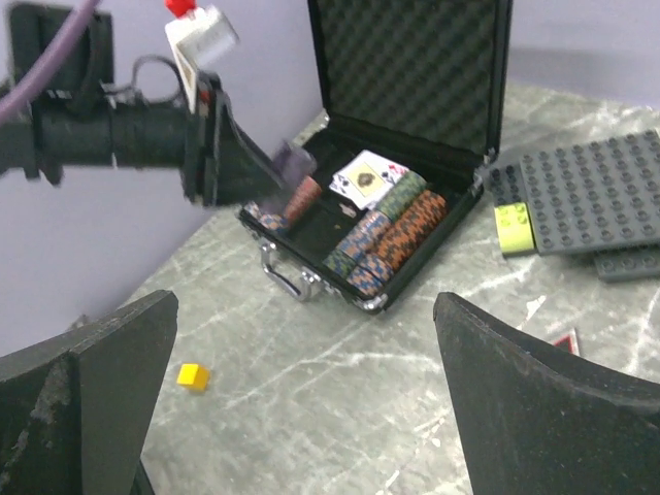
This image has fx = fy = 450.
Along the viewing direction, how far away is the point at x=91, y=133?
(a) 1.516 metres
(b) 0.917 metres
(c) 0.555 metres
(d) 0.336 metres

d

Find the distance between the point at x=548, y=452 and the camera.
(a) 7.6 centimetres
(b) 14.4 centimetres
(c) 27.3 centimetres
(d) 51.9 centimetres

a

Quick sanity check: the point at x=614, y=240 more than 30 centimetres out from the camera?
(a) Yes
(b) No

a

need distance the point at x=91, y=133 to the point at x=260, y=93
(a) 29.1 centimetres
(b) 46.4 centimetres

b

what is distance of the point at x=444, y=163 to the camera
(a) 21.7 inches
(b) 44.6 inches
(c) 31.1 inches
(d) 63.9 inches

a

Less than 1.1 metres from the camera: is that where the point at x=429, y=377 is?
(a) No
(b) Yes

b

